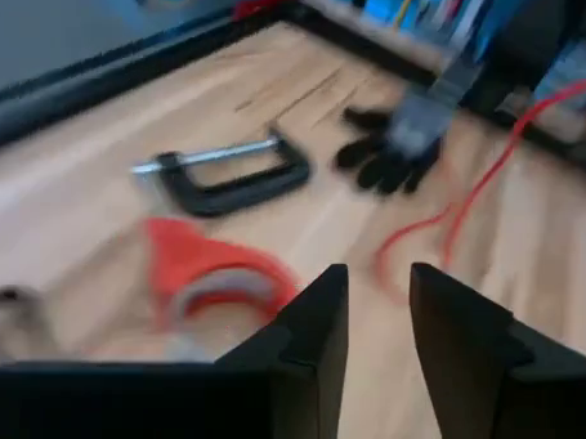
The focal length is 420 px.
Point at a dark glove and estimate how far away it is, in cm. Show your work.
Location: (393, 170)
Opposite edges: (351, 143), (430, 166)
Size in the image = sqrt((430 - 351)**2 + (166 - 143)**2) = 82 px
Physical size ~ 10.1 cm
Depth = focal length * physical size / size in the image = 420 * 10.1 / 82 = 51.7 cm
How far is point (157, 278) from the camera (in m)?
0.271
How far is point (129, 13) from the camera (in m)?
2.205
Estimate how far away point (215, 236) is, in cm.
37.6
